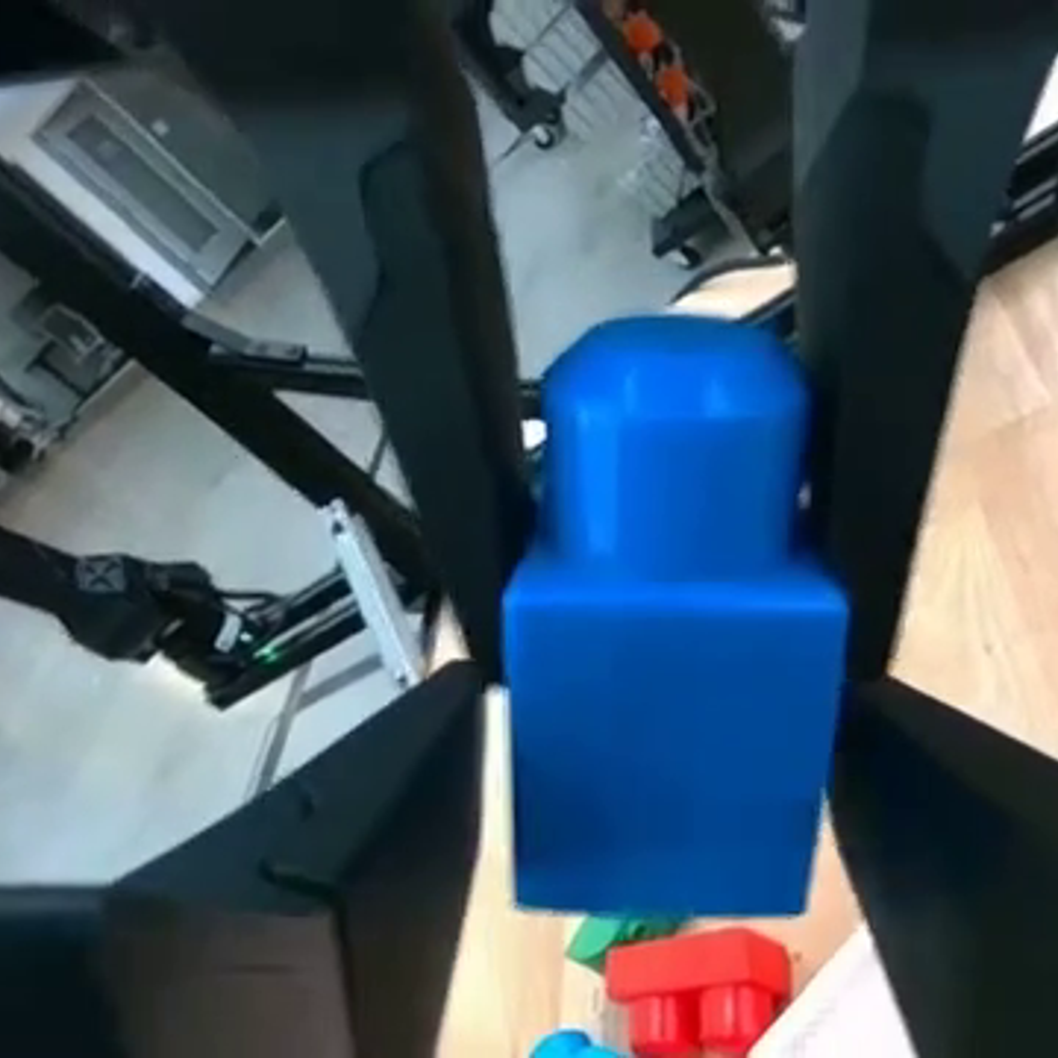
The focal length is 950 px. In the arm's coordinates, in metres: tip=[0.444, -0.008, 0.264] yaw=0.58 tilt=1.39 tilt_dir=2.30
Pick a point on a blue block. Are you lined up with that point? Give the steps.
Blue block: pixel (674, 598)
Spot straight below the gripper: (648, 696)
Gap right in the image ≈ 0.015 m
Gap up in the image ≈ -0.013 m, after correcting for the viewing angle (in raw pixels, the point is above the landing spot)
Image right, in the arm's axes = (cos(yaw), sin(yaw)) = (cos(0.58), sin(0.58)) = (0.836, 0.548)
Image up, in the arm's axes = (-sin(yaw), cos(yaw)) = (-0.548, 0.836)
Move = gap right * image right + gap up * image up = 0.015 * (0.836, 0.548) + (-0.013) * (-0.548, 0.836) = (0.020, -0.003) m
Target = tip + move = (0.444, -0.008) + (0.020, -0.003) = (0.464, -0.011) m
Distance to move = sqrt(0.020^2 + (-0.003)^2) = 0.02022 m
Lined up (within 0.02 m)? 0.02022 >= 0.02, so no
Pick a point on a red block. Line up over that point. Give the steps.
Red block: pixel (700, 983)
Spot straight below the gripper: (648, 696)
Gap right in the image ≈ -0.123 m, after correcting for the viewing angle (in raw pixels, the point is right of the landing spot)
Gap up in the image ≈ 0.111 m, after correcting for the viewing angle (in raw pixels, the point is below the landing spot)
Image right, in the arm's axes = (cos(yaw), sin(yaw)) = (cos(0.58), sin(0.58)) = (0.836, 0.548)
Image up, in the arm's axes = (-sin(yaw), cos(yaw)) = (-0.548, 0.836)
Move = gap right * image right + gap up * image up = -0.123 * (0.836, 0.548) + 0.111 * (-0.548, 0.836) = (-0.164, 0.025) m
Target = tip + move = (0.444, -0.008) + (-0.164, 0.025) = (0.280, 0.017) m
Distance to move = sqrt((-0.164)^2 + 0.025^2) = 0.166 m
Lined up already (within 0.02 m)? 0.166 >= 0.02, so no
